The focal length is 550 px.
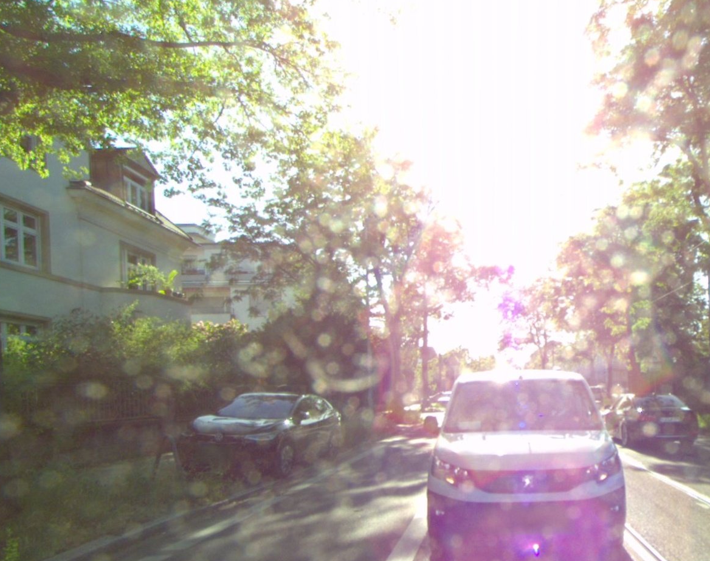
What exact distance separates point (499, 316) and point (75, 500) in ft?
236

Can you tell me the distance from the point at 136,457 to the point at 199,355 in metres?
7.06

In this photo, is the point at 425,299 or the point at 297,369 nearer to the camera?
the point at 297,369

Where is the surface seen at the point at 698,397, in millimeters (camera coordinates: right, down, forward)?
(16934, 5401, 23765)

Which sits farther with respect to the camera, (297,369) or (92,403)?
(297,369)

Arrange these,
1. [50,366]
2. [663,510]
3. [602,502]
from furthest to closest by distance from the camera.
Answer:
[50,366], [663,510], [602,502]

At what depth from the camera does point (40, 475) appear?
24.6ft

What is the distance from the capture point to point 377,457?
1426 cm

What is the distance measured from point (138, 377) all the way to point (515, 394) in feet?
41.5

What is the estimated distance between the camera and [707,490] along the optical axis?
717 centimetres

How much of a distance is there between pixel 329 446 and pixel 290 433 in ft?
8.28

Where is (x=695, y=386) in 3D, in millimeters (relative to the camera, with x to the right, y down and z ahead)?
(17104, 4911, 24393)

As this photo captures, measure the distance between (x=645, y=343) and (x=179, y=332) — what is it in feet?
105

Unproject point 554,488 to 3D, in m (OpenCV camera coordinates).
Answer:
(1.51, 1.57, 3.86)

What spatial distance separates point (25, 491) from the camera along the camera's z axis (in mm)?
7163

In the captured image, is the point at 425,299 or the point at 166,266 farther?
the point at 425,299

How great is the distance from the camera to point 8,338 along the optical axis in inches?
742

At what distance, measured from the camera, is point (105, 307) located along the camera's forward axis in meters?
22.1

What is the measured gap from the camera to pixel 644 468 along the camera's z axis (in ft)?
31.4

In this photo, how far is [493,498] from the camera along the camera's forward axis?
13.1ft

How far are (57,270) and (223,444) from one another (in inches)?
485

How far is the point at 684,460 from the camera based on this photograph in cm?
1036

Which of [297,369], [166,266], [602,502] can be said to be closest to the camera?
[602,502]
